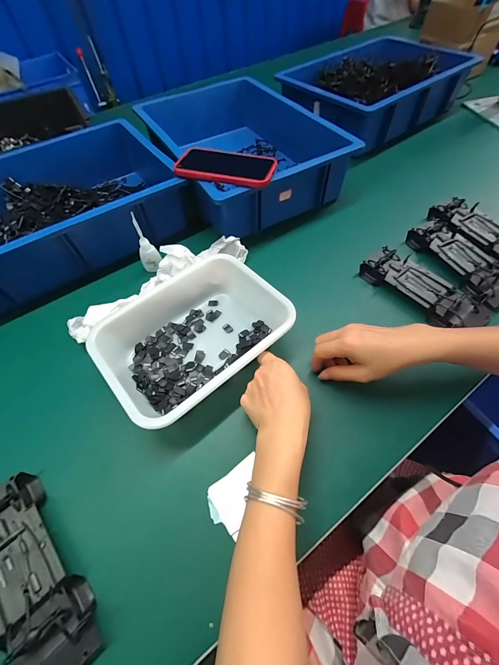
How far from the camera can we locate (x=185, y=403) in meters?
0.333

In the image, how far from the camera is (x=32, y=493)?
13.23 inches

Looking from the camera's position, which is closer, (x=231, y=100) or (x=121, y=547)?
(x=121, y=547)

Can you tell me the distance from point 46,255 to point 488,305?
68.8 centimetres

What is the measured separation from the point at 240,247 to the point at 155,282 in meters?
0.166

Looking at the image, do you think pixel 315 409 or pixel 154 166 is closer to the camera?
pixel 315 409

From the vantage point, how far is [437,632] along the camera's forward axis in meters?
0.188

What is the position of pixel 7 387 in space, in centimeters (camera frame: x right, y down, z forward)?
(-41.3, 9.4, 49.3)

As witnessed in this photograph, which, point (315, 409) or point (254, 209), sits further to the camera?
point (254, 209)

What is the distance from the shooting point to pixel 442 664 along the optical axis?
6.86 inches

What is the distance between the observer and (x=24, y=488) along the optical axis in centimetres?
33.6

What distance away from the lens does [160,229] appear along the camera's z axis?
1.834ft

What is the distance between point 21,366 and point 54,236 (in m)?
0.236

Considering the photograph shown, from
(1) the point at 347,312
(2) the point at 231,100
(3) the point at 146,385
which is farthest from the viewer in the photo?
(2) the point at 231,100

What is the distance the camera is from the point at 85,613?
27.2cm

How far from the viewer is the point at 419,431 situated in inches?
14.16

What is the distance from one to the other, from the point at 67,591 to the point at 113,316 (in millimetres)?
303

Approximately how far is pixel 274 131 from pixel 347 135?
0.946 feet

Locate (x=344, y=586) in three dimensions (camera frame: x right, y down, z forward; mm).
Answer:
(122, 326, 372)

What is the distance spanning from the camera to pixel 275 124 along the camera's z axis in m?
0.745

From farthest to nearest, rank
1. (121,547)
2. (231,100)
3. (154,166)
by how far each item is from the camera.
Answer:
(231,100) > (154,166) > (121,547)

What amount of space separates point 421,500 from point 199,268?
1.504ft

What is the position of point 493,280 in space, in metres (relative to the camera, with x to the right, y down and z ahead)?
(0.384, -0.082, 0.456)
